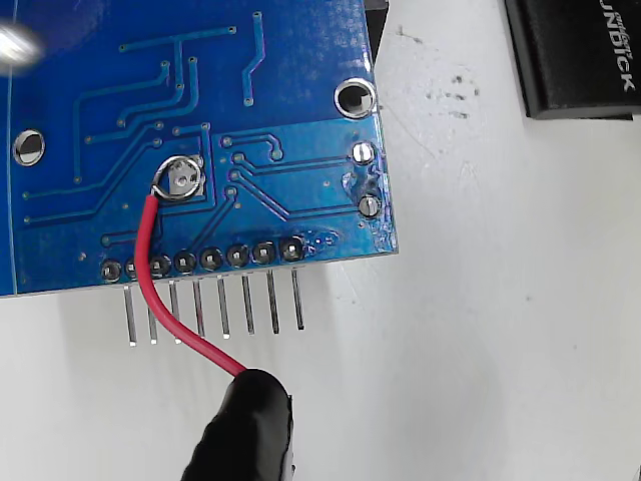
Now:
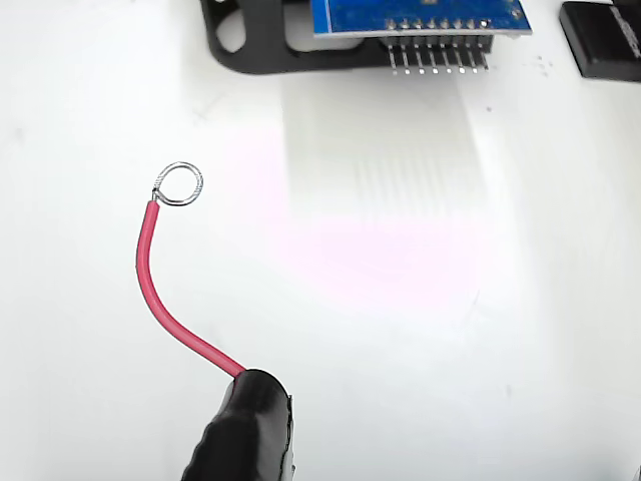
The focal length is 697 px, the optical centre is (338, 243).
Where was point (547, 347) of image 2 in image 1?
out of view
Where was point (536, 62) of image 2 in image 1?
[451, 91]
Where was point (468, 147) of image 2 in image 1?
[317, 282]
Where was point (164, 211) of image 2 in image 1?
out of view
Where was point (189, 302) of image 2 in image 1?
out of view
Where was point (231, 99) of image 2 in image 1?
out of view
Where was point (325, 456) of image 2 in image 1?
out of view
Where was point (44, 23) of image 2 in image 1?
out of view
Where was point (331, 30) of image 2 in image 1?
[16, 289]
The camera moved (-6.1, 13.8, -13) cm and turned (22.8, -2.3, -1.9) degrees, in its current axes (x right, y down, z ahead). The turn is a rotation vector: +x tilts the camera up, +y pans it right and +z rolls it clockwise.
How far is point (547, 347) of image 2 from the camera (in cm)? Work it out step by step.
Same point in image 1: out of view, so can't triangulate
Depth by eye ~ 27.3 cm
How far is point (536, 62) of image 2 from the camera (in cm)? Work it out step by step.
Same point in image 1: (451, 91)
Lens distortion: too large to triangulate
Depth by eye ~ 34.9 cm
